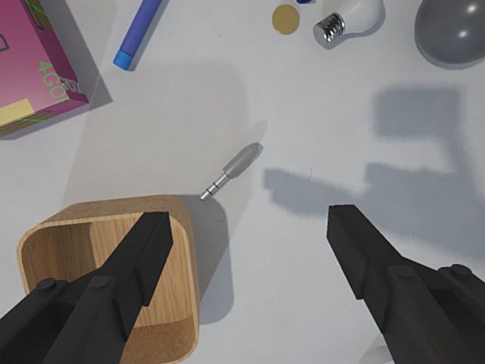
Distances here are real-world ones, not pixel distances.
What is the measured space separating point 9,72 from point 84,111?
0.160 feet

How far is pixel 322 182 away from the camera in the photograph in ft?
0.831

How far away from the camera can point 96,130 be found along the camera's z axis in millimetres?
221

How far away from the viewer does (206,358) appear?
273 millimetres

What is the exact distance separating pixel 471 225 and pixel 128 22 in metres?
0.357

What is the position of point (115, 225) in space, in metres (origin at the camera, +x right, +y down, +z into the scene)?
(-0.104, 0.035, 0.234)

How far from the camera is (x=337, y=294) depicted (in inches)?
10.92

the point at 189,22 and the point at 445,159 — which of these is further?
the point at 445,159

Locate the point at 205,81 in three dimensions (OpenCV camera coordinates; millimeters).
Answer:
(-30, -79, 224)

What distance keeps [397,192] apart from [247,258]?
0.499 feet

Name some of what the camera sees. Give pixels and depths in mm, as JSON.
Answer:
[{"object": "coin", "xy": [285, 19], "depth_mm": 221}, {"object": "bulb", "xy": [348, 19], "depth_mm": 205}, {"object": "tray", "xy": [92, 246], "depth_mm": 235}, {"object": "ball", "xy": [451, 30], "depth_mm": 192}, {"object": "plug", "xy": [232, 169], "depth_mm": 229}]

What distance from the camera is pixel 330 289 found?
27.5 centimetres

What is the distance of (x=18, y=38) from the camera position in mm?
176

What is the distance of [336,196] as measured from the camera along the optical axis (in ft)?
0.845

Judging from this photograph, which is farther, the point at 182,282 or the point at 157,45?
the point at 182,282

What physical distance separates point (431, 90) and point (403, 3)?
7.6cm

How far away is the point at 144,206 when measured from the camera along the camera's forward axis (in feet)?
0.672

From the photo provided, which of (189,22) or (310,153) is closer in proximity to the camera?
(189,22)
